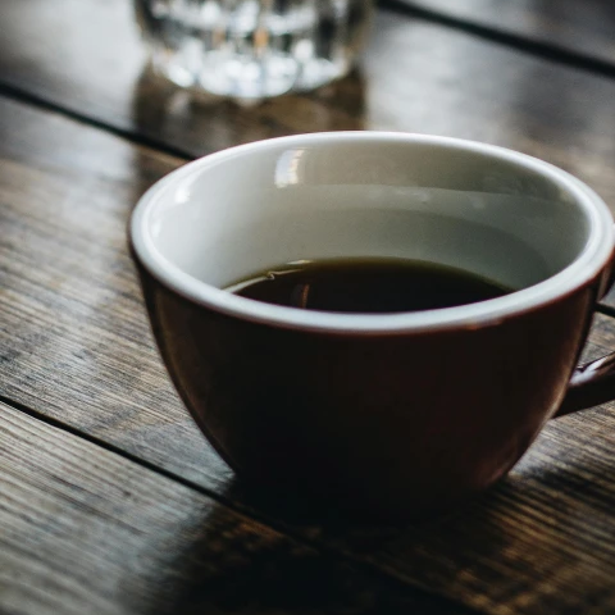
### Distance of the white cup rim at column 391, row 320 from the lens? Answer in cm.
39.2 centimeters.

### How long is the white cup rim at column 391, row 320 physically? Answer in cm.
Probably 9.3 centimeters.

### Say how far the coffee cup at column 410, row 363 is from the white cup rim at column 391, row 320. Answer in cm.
I'd say 0.9 centimeters.

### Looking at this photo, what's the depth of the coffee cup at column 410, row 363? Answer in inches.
15.6 inches or so.

